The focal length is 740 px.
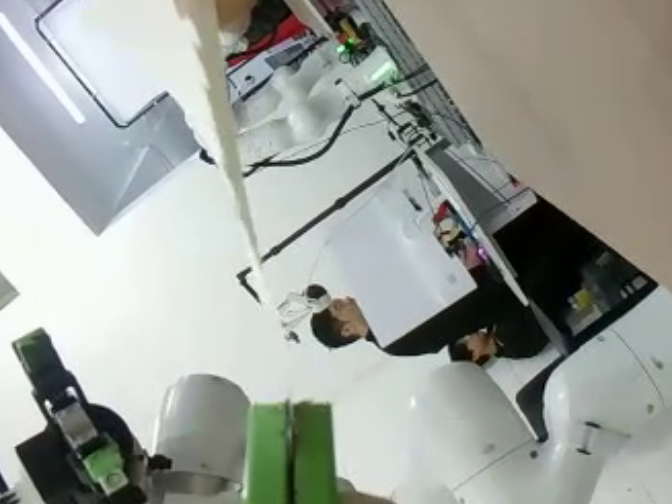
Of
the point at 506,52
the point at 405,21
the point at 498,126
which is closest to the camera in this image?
the point at 506,52

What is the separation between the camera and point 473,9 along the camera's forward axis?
18.83 inches

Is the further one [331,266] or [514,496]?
[331,266]

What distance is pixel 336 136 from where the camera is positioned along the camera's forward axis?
2491 millimetres

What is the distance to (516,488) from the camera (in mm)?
725

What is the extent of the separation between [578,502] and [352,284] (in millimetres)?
1906

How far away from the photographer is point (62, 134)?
4.665 meters

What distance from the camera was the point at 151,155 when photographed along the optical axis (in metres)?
5.364

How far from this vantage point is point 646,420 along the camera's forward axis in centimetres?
72.1

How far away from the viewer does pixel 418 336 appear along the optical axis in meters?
2.685

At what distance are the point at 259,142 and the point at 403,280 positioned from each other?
2.191ft

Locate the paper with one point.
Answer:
(222, 97)

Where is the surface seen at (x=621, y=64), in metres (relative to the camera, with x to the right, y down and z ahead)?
(0.129, -0.083, 0.311)

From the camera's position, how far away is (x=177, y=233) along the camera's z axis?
4.198 meters

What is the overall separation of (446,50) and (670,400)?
42.3 centimetres

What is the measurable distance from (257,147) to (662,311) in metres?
1.876

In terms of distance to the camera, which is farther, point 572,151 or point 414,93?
point 414,93

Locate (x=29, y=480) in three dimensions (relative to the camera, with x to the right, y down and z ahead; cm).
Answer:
(-23.0, 17.3, 51.2)
